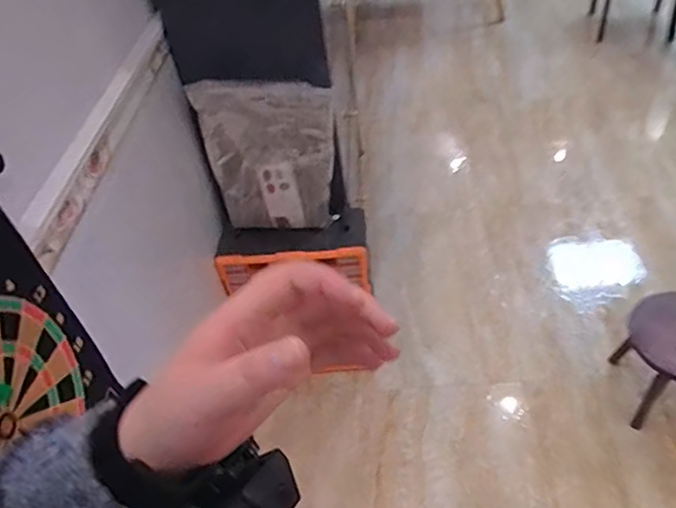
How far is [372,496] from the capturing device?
1466 mm

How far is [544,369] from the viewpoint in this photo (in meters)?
1.636

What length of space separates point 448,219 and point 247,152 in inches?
40.57

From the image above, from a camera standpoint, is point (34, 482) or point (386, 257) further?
point (386, 257)

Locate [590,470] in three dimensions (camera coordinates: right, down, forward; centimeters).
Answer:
(66.3, 56.9, 141.3)

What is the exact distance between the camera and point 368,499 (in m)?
1.465

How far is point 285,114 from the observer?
134.2 cm

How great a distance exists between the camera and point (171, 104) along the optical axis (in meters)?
1.263

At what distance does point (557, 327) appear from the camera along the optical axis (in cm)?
177.2

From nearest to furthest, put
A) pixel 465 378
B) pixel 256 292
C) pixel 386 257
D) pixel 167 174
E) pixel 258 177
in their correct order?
1. pixel 256 292
2. pixel 167 174
3. pixel 258 177
4. pixel 465 378
5. pixel 386 257

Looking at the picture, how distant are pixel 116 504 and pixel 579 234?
211.7 centimetres

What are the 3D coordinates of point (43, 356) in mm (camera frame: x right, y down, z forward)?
(-364, 129, 721)

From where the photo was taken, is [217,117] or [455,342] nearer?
[217,117]

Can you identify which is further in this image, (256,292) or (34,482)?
(34,482)

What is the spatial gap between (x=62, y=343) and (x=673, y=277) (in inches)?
80.48

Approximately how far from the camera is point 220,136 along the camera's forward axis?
4.542 feet

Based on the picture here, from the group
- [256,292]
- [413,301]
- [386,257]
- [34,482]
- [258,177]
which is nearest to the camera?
[256,292]

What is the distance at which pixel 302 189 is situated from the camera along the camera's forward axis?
1404 mm

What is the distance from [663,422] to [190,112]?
148.0 centimetres

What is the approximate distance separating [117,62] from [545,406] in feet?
4.384

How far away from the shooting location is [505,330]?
1775 mm

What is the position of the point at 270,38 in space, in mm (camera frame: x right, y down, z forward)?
(-154, -504, 1374)

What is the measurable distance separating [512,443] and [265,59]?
1.170 meters
